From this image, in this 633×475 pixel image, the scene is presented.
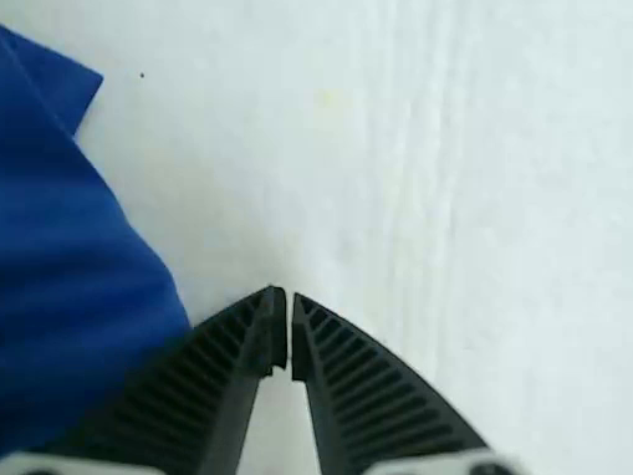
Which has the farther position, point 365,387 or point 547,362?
point 547,362

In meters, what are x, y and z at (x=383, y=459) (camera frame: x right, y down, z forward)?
(0.010, 0.033, 0.085)

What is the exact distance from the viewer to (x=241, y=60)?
0.435 ft

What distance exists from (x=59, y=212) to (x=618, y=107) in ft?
0.446

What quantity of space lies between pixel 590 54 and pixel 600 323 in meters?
0.066

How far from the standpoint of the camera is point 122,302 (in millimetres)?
136

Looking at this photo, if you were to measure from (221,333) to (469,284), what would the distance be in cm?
6.2

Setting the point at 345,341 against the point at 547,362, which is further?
the point at 547,362

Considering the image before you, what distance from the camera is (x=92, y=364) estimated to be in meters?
0.135

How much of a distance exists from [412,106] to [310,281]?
4.9cm

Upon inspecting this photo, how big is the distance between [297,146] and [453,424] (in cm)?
7.3

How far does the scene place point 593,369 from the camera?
0.465 feet

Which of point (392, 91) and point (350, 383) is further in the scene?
point (392, 91)

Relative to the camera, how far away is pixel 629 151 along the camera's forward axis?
137mm

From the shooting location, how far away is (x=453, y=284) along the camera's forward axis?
139 mm

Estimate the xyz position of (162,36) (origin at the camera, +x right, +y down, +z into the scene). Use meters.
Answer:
(-0.036, -0.047, 0.131)

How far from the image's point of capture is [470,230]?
0.138 metres

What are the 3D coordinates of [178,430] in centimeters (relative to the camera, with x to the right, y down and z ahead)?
(-2.2, 3.1, 9.0)

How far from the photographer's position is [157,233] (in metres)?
0.136

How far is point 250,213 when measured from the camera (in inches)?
5.35

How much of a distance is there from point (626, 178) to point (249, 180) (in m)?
0.092
